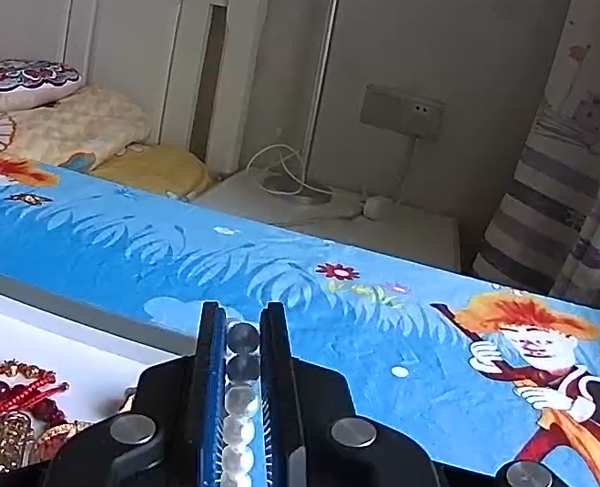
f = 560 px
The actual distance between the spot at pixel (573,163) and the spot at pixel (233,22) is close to 79.0 centimetres.
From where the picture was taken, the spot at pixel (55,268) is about 44.0 centimetres away.
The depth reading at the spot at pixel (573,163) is 85.9 centimetres.
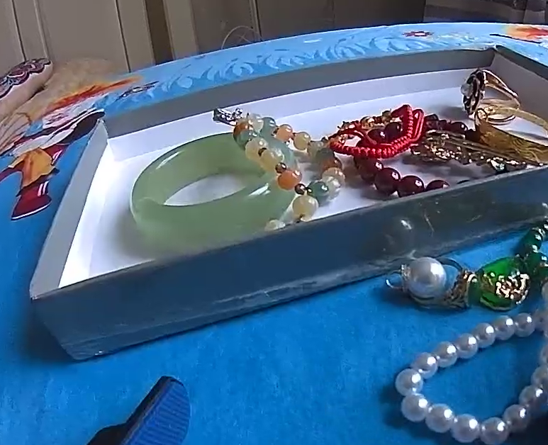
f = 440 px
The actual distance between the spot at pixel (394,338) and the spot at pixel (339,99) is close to 19.9 centimetres.
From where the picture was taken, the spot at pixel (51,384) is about 13.9 centimetres away.
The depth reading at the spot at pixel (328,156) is 21.3 centimetres.
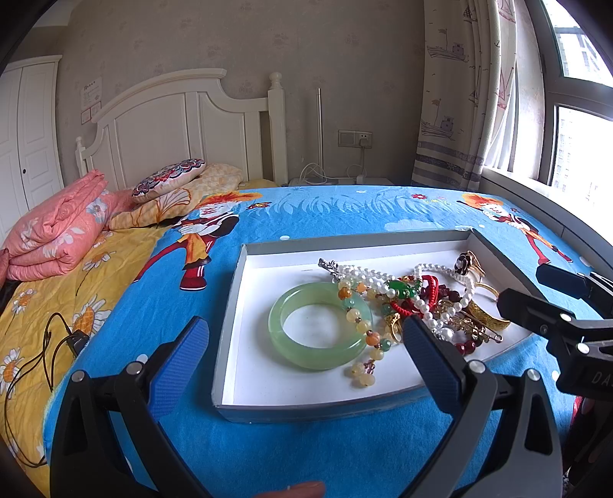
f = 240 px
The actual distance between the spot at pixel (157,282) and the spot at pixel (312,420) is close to 22.6 centimetres.
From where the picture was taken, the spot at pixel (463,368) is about 6.1 centimetres away.
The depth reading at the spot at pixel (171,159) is 109.8 centimetres.
